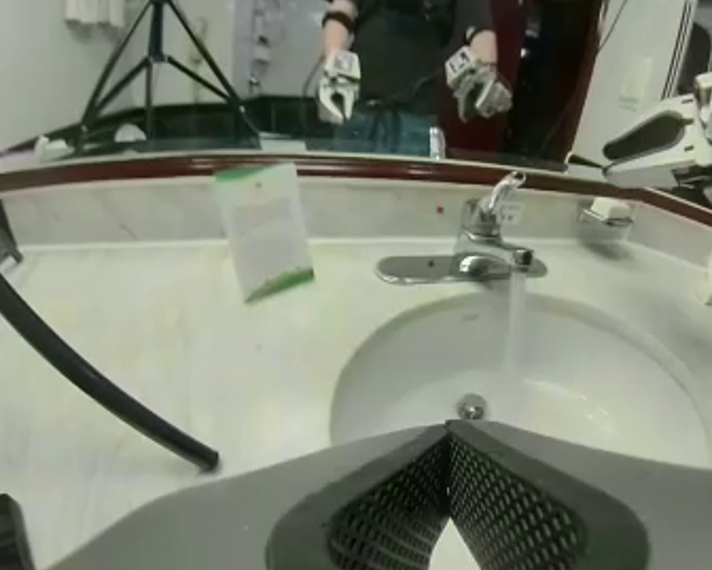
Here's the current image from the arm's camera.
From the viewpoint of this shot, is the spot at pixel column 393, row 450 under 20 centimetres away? yes
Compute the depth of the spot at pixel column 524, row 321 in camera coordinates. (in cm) 42.1
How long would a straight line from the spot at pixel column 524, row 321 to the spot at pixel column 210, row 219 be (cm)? 48.2
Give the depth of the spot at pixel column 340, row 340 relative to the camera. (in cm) 33.1
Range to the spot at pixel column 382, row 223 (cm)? 49.2
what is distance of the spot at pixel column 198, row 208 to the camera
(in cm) 45.3
